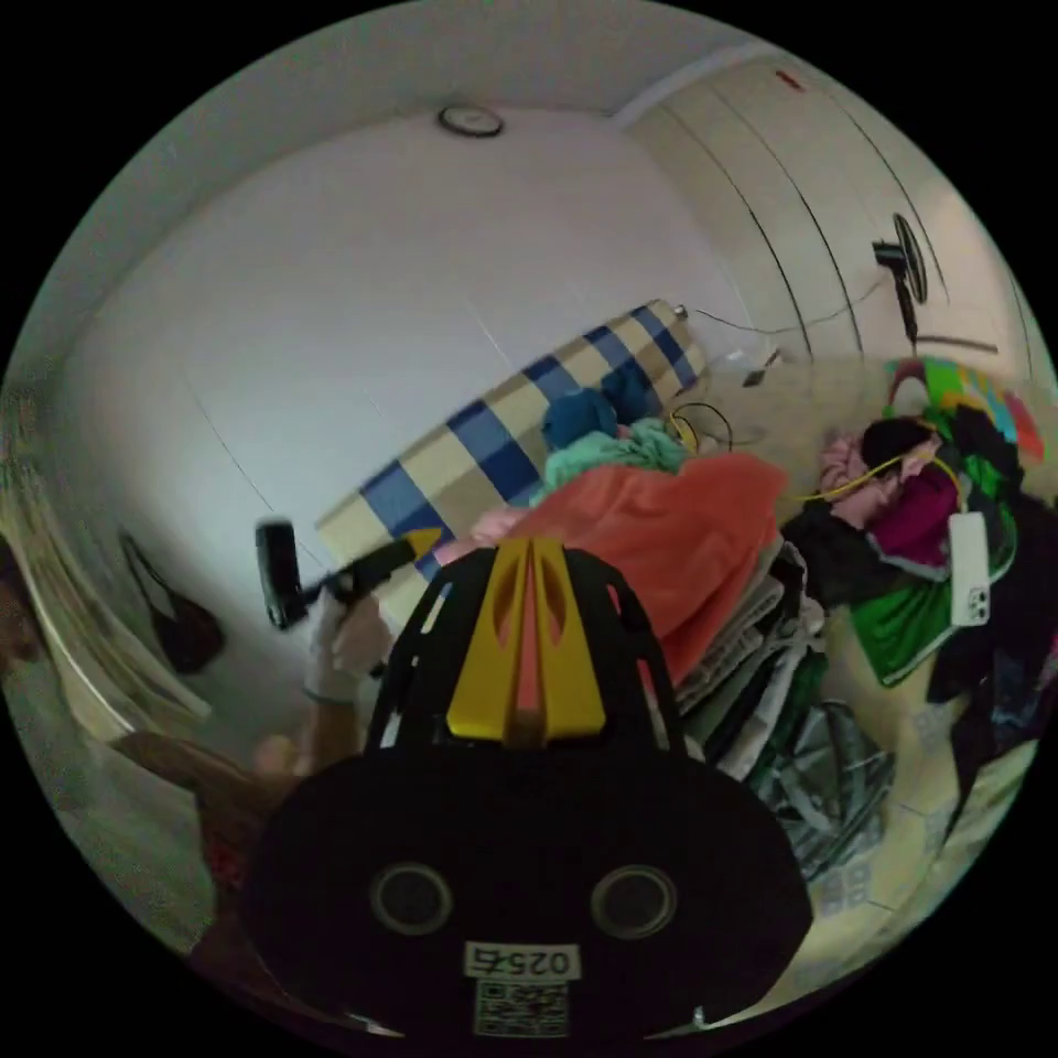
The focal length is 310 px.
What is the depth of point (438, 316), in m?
0.956
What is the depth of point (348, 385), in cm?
87.6
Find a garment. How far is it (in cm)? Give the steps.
Position in the image: (648, 446)
Edge pixels: (543, 473), (678, 442)
Size in pixels = √((678 - 543)² + (473 - 442)²) = 139 px
Physical size ≈ 44.3 cm
Depth = focal length · physical size / size in pixels = 310 · 44.3 / 139 = 98.8 cm
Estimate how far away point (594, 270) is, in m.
1.171
